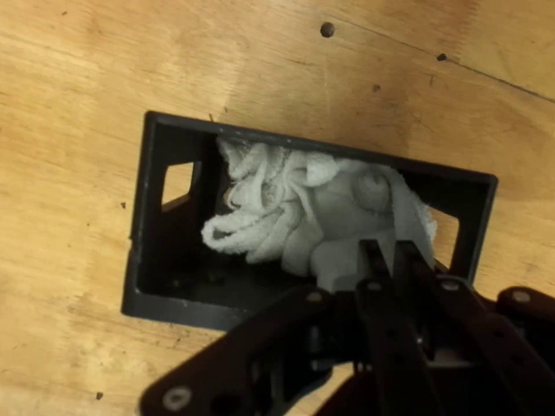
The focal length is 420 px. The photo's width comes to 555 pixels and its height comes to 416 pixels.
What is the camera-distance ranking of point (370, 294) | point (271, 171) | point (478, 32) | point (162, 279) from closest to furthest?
point (370, 294), point (162, 279), point (271, 171), point (478, 32)

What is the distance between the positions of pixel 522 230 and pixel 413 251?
0.186 m

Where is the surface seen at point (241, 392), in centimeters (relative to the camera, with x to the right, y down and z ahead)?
(-0.7, 3.8, 8.7)

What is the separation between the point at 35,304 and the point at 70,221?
6.6 centimetres

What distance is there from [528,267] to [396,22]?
0.197 meters

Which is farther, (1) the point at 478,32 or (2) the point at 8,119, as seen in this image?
(2) the point at 8,119

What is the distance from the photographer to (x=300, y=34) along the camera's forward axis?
276mm

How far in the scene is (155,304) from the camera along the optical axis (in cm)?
16.7

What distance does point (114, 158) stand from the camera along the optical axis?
11.57 inches

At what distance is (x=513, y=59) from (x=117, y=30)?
26.0 centimetres

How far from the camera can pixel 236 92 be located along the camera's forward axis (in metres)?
0.284

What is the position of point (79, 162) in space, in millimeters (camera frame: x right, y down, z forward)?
(-131, -30, 295)

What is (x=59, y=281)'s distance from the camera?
12.17 inches

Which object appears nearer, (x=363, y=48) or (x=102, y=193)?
(x=363, y=48)

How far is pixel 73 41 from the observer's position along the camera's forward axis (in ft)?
0.928

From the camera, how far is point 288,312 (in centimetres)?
11.2

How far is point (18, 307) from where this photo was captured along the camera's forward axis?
0.313m

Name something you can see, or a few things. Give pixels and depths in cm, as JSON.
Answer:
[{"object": "white towel", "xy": [270, 228], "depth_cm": 21.1}]
